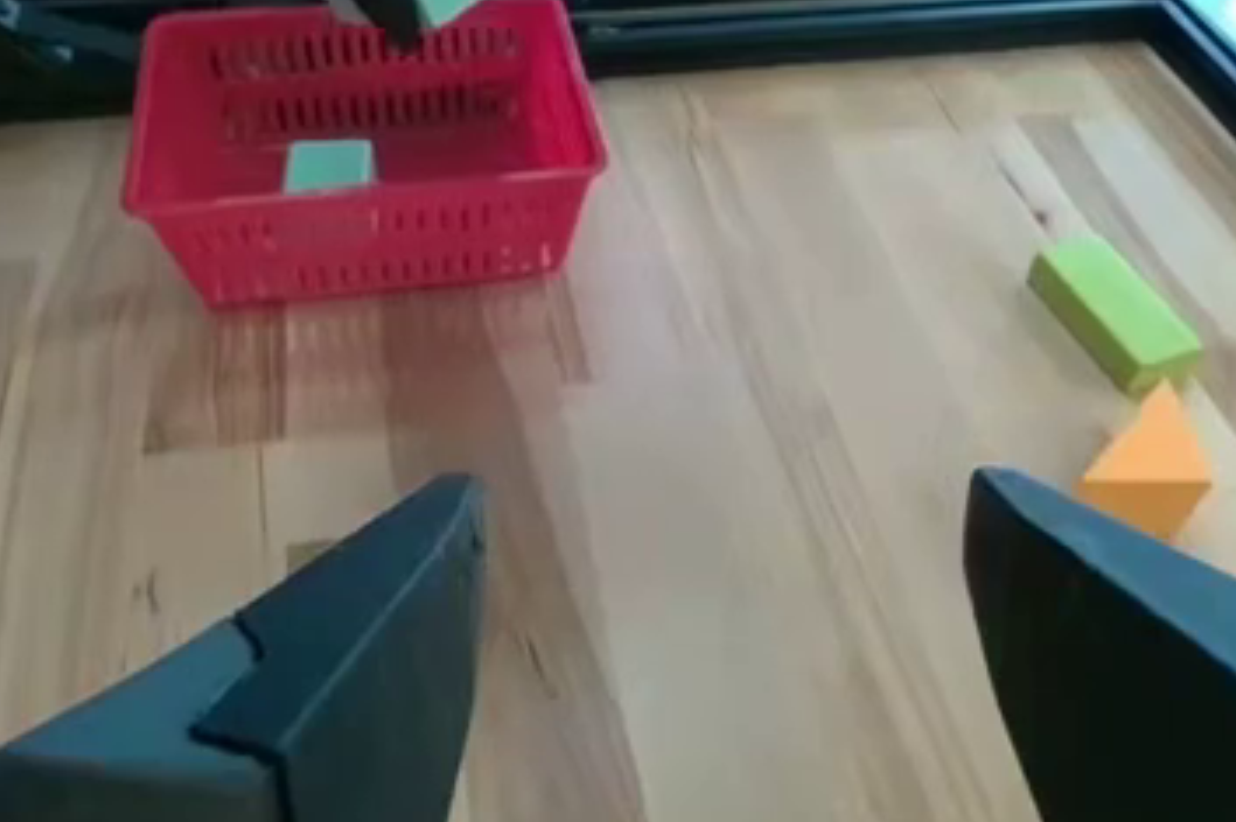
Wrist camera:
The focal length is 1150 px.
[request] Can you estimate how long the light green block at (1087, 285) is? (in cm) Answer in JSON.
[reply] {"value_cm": 6.5}
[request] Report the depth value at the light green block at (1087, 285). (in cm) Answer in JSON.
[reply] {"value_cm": 41.8}
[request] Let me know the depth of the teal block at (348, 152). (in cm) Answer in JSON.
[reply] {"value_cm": 41.4}
